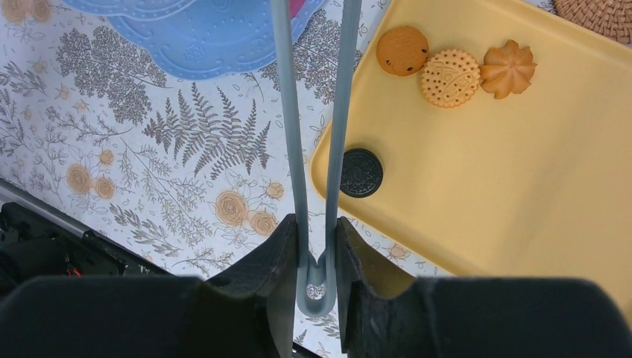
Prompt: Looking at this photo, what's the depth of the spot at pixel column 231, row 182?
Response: 351 mm

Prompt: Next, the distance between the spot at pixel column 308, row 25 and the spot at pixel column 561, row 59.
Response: 216 mm

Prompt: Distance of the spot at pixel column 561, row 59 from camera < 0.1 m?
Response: Nope

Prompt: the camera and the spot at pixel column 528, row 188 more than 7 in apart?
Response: Yep

